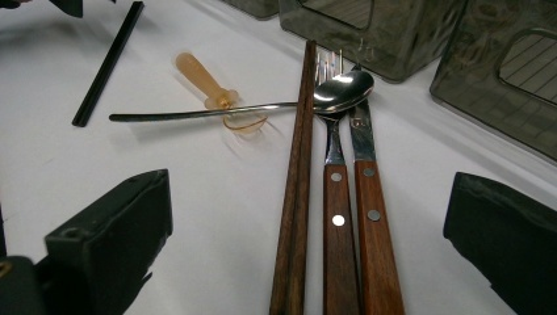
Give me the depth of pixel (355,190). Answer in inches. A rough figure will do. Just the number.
6
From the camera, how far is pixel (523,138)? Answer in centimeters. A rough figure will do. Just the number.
17
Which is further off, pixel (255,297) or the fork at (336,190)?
fork at (336,190)
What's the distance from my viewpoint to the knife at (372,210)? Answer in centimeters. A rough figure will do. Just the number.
14
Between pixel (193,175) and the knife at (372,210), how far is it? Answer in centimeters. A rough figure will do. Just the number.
11
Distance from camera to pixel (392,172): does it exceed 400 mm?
No.
